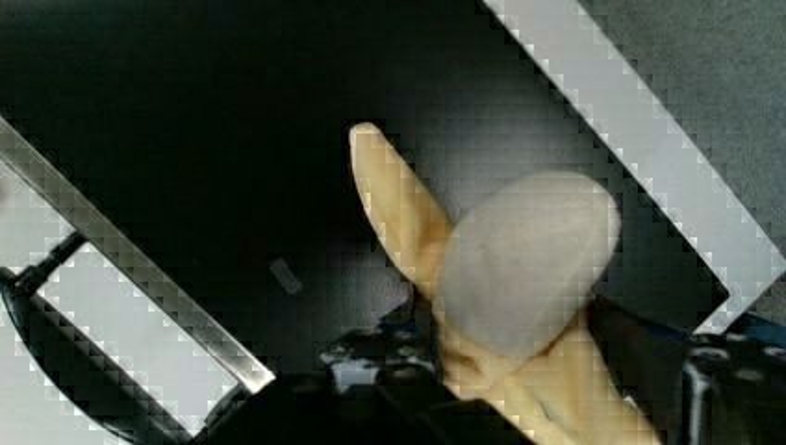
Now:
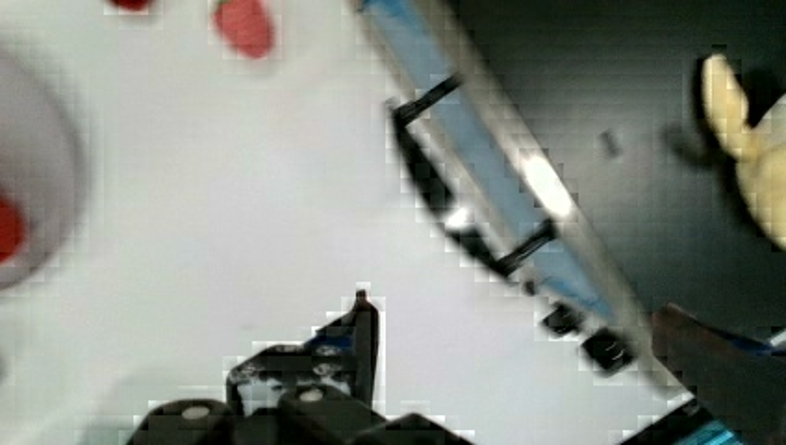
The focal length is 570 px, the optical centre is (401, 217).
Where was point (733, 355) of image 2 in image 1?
on the gripper
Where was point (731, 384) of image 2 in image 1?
on the gripper
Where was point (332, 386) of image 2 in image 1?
on the gripper
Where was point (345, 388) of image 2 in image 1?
on the gripper
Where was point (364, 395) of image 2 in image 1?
on the gripper
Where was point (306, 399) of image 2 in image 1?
on the gripper
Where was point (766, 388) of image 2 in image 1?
on the gripper
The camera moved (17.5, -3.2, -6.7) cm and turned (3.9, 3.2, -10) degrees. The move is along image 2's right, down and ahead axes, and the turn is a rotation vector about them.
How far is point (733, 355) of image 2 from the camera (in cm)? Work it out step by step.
In image 1: it moves with the camera, so can't triangulate
Depth by eye ≈ 13.1 cm
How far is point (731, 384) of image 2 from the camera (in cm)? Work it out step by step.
In image 1: it moves with the camera, so can't triangulate
Depth by eye ≈ 13.1 cm
